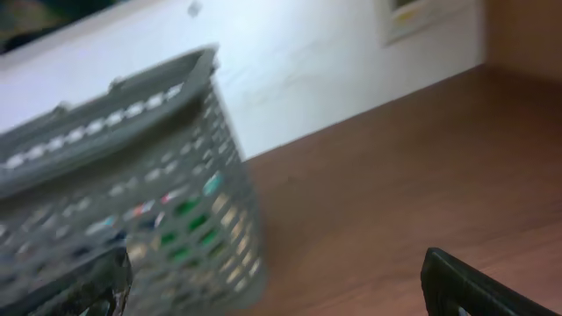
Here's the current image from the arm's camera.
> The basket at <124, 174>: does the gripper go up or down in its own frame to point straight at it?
Down.
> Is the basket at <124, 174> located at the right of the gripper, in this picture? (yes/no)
No.
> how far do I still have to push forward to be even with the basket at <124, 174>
121 mm.
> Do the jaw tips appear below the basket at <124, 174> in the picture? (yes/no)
Yes.
